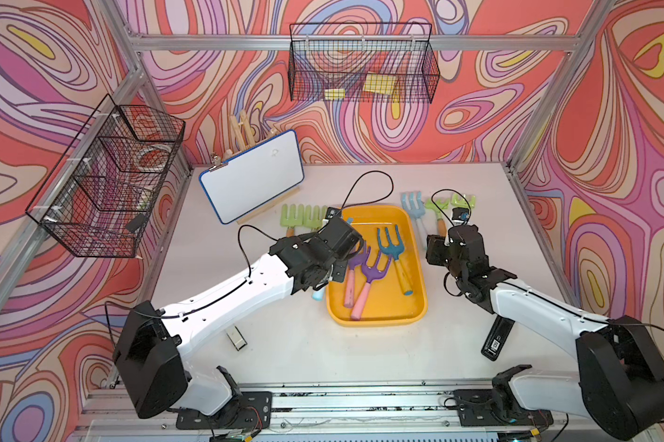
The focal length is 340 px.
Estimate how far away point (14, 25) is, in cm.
60.2
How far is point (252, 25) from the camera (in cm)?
90.4
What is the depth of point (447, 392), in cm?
78.5
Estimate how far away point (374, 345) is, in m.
0.838
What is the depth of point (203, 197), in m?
0.921
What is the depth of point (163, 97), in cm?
104.6
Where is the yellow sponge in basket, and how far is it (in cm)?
(384, 84), 91.4 cm
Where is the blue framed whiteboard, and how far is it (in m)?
(262, 166), 0.928 m
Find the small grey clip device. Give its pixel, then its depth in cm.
(242, 343), 82.2 cm
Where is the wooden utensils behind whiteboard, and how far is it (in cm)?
(239, 134), 90.7 cm
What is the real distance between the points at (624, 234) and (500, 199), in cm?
37.5
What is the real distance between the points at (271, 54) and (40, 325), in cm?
81.6
